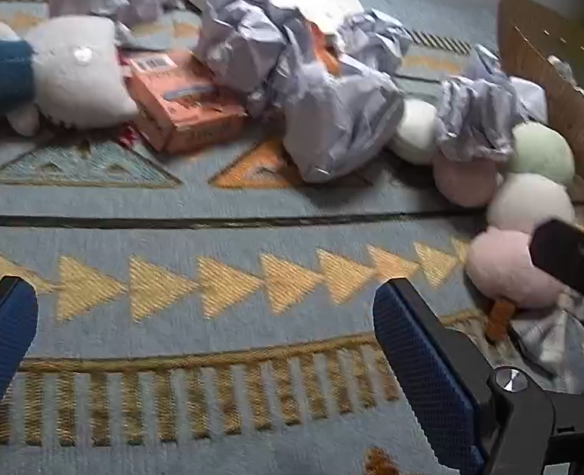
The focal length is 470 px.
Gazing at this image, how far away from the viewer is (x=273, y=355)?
0.540 ft

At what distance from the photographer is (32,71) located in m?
0.161

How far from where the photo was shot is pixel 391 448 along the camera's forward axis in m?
0.157

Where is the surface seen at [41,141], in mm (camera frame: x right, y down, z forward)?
(-112, -41, 183)

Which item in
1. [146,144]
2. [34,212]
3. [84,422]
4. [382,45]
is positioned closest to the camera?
[84,422]

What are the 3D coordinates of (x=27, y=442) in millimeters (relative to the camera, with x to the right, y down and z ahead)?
(-75, 66, 115)

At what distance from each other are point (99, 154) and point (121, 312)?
7.8 centimetres

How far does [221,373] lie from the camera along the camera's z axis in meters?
0.154

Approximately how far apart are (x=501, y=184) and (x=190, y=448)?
0.652 ft

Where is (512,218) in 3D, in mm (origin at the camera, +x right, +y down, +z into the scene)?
(114, -5, 220)

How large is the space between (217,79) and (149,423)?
0.149m

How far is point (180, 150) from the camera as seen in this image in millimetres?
206

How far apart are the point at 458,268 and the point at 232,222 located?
116mm

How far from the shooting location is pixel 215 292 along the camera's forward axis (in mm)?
172

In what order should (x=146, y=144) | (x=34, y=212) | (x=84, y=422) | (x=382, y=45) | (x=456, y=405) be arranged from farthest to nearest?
(x=382, y=45) → (x=146, y=144) → (x=34, y=212) → (x=84, y=422) → (x=456, y=405)

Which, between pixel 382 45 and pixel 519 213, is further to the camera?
pixel 382 45

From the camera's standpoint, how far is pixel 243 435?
14.4 centimetres

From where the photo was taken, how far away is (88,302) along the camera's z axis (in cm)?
15.1

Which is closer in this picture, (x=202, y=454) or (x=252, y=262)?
(x=202, y=454)

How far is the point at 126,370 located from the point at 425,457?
11.4 cm

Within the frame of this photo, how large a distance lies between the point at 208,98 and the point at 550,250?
0.530 feet

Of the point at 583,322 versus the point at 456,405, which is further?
the point at 583,322

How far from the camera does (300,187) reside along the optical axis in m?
0.221
